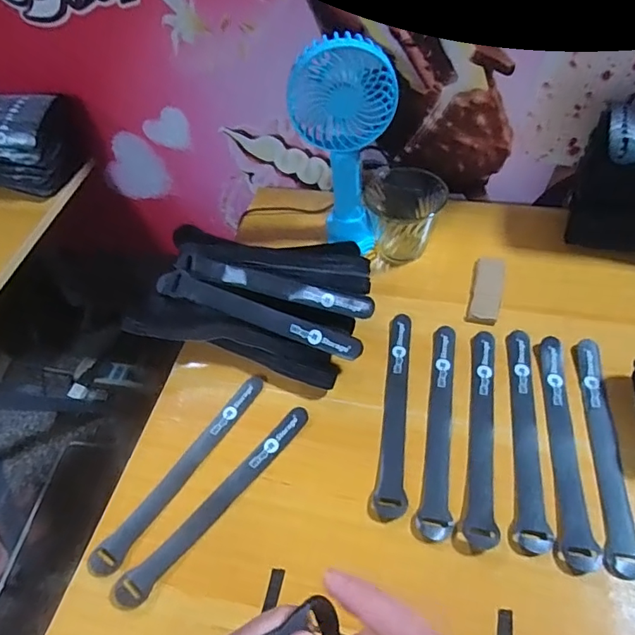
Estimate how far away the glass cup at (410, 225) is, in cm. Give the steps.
Edge pixels: (398, 166), (398, 267)
Actual size ≈ 11.3 cm
Size in pixels = 267 − 166 = 101 px
Focal length ≈ 500 px
Depth = focal length × actual size / size in pixels = 500 × 11.3 / 101 = 55.9 cm
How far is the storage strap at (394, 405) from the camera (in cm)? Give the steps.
Edge pixels: (391, 320), (388, 522)
Actual size ≈ 18.1 cm
Size in pixels = √((391 − 388)² + (522 − 320)²) = 202 px
Depth = focal length × actual size / size in pixels = 500 × 18.1 / 202 = 44.8 cm
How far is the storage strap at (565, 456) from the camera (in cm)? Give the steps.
Edge pixels: (539, 344), (584, 575)
Actual size ≈ 19.5 cm
Size in pixels = √((584 − 539)² + (575 − 344)²) = 235 px
Depth = focal length × actual size / size in pixels = 500 × 19.5 / 235 = 41.5 cm
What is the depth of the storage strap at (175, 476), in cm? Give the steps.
Edge pixels: (263, 379), (91, 574)
Actual size ≈ 22.3 cm
Size in pixels = √((263 − 91)² + (574 − 379)²) = 260 px
Depth = focal length × actual size / size in pixels = 500 × 22.3 / 260 = 42.9 cm
